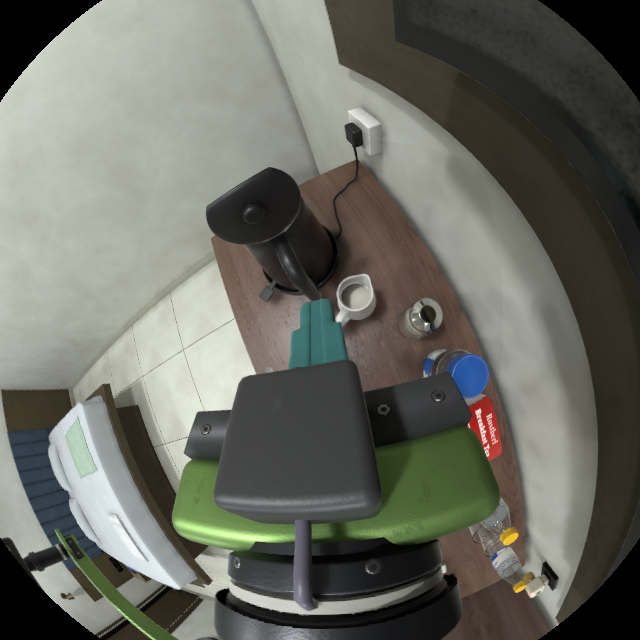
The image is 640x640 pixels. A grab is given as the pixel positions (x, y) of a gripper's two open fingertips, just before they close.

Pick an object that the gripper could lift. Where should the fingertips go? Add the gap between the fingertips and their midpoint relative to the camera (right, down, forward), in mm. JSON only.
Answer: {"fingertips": [[410, 298], [433, 336]], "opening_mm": 75, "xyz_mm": [168, -4, 358]}

